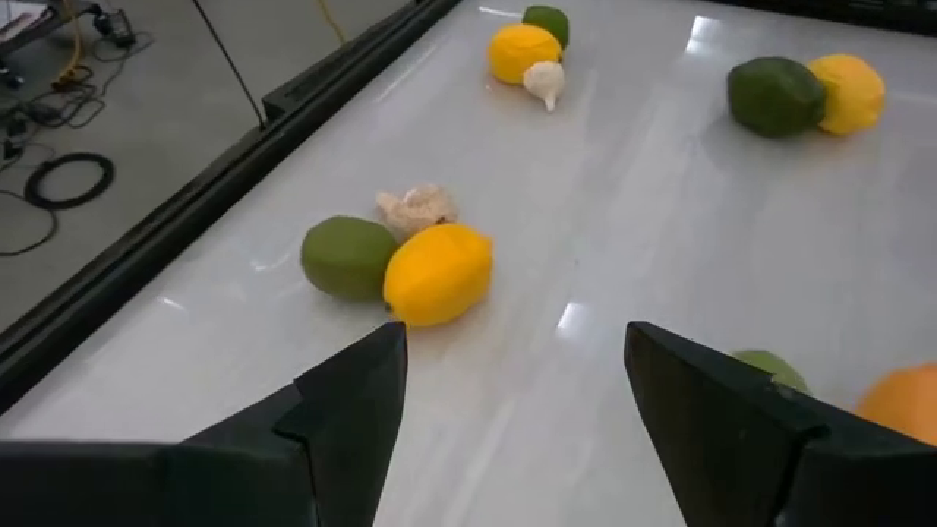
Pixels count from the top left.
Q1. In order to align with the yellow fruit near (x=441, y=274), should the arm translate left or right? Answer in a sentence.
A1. Aligning the TCP with the yellow fruit near (x=441, y=274) requires a shift to the left.

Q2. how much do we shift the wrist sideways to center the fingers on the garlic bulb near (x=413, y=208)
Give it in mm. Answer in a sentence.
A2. To line the gripper up with the garlic bulb near (x=413, y=208), it needs to move 47 mm left.

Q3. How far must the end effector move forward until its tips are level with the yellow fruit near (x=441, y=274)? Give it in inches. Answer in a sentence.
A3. In the pointing direction, the distance still to close between the jaws and the yellow fruit near (x=441, y=274) is 5.6 in.

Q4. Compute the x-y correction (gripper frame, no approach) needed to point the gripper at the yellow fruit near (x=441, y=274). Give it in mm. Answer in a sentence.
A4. In the gripper's own frame, pointing the fingers straight at the yellow fruit near (x=441, y=274) calls for a shift of 27 mm left and 35 mm down.

